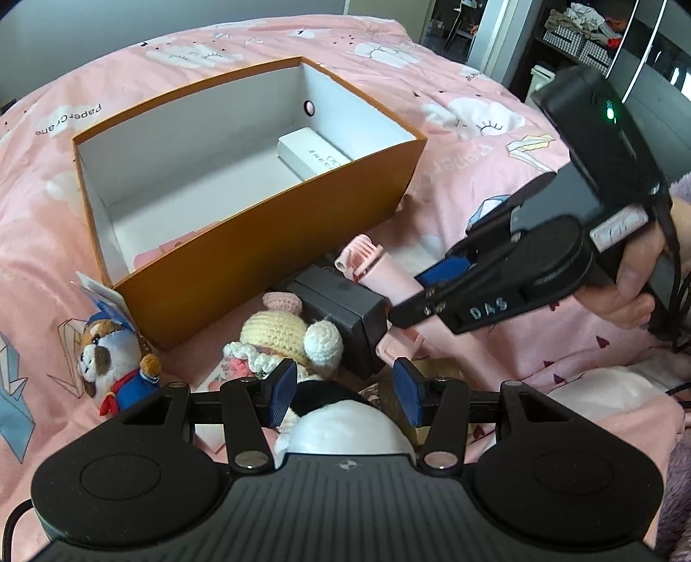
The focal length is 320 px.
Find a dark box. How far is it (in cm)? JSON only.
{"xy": [341, 303], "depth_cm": 22.7}
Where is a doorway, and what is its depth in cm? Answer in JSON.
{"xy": [456, 30], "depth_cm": 321.9}
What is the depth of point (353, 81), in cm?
43.4
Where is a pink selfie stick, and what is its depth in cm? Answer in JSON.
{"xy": [380, 273], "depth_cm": 22.8}
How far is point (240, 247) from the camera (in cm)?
22.1
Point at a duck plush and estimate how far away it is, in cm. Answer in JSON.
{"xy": [117, 359], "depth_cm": 16.9}
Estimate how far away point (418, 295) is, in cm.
20.0
